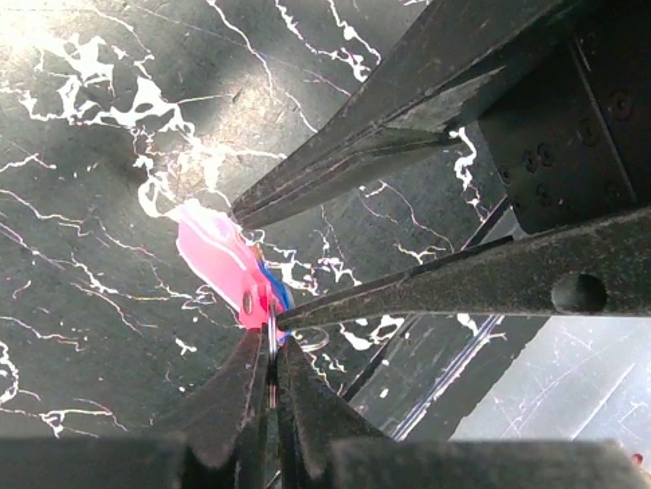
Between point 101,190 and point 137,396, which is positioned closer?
point 101,190

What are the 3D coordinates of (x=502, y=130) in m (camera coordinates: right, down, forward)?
(0.048, -0.031, 0.149)

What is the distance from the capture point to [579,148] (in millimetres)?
123

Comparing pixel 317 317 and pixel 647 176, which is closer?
pixel 647 176

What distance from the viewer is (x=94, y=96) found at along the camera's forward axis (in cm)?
26.1

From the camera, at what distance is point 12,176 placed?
0.835 feet

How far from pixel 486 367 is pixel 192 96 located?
33.2cm

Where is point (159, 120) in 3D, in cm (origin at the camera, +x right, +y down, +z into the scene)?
(-9.0, -6.7, 27.9)

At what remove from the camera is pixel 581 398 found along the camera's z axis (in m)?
0.541

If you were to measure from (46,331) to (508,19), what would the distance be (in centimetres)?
28.2

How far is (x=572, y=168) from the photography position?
0.127 meters

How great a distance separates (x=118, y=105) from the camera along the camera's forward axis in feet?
0.878

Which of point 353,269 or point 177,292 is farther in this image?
point 353,269

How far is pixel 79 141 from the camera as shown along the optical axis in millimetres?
264

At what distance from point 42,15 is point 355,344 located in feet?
0.924

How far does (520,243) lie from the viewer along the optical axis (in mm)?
106

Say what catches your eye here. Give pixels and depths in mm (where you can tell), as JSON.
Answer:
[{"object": "pink key", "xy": [215, 257]}, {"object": "blue key", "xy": [277, 293], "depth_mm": 167}]

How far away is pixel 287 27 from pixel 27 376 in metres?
0.248
